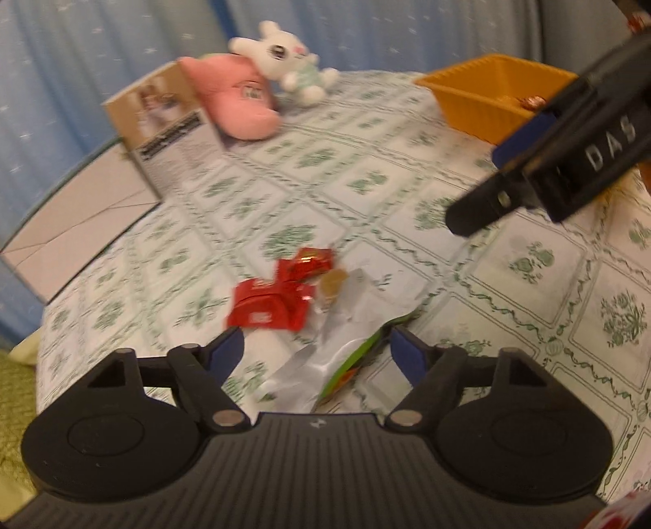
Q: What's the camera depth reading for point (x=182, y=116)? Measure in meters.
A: 0.399m
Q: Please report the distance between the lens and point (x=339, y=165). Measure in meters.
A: 0.329m
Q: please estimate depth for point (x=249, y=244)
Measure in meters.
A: 0.282m
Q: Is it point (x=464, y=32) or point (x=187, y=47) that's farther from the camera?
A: point (x=464, y=32)
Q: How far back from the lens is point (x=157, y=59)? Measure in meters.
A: 0.526m
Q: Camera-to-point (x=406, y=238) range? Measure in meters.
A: 0.232m
